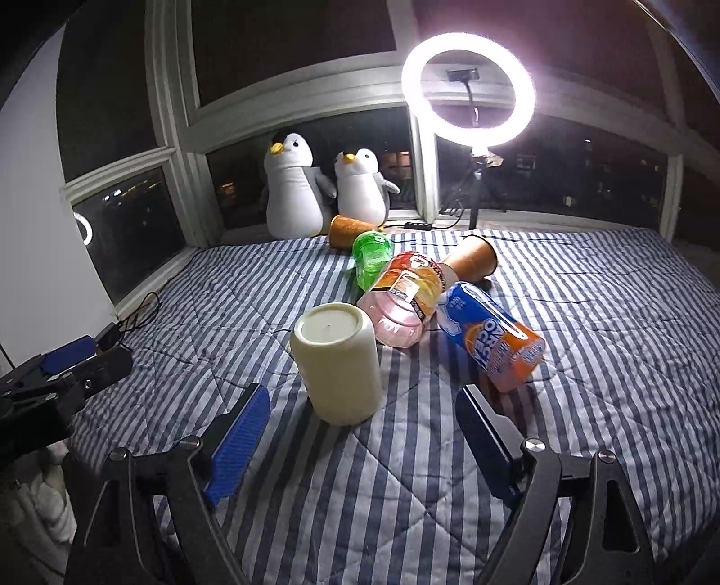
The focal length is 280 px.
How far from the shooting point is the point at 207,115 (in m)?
0.58

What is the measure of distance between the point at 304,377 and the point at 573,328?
0.35 meters

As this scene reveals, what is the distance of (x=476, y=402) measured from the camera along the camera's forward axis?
0.09 m

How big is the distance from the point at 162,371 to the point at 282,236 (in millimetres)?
459

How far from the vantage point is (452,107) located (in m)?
0.50

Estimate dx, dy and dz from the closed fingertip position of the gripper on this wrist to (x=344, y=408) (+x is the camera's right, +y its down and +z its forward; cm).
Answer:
(-1.6, 5.2, 11.3)

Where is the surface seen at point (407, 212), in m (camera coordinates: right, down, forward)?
(0.129, -0.277, 0.733)

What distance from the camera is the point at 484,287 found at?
1.333 ft

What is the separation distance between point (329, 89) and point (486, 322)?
0.65 meters

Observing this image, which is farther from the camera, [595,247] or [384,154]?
[384,154]

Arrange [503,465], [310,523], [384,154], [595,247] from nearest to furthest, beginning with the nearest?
[503,465], [310,523], [595,247], [384,154]

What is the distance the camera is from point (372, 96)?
1.697ft

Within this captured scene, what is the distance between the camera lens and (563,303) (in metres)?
0.34

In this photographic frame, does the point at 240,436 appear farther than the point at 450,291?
No

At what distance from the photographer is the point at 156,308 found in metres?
0.53

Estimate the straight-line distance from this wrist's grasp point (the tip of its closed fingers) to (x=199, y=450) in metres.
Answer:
0.08

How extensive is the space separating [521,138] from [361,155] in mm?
437

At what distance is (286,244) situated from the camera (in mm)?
658

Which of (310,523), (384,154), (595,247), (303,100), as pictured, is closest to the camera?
(310,523)

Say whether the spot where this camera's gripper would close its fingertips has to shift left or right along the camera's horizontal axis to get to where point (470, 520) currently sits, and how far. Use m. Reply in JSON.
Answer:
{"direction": "right", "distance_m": 0.085}

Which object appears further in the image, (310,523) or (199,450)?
(310,523)

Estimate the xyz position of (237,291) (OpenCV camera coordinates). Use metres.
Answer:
(-0.244, -0.040, 0.511)

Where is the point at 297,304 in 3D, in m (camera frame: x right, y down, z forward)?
(-0.104, -0.011, 0.443)

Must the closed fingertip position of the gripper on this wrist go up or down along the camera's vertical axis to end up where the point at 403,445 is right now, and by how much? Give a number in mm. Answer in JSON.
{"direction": "down", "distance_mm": 84}

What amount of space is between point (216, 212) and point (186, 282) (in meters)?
0.37

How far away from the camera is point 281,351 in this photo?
14.05 inches

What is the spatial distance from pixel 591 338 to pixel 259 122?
871mm
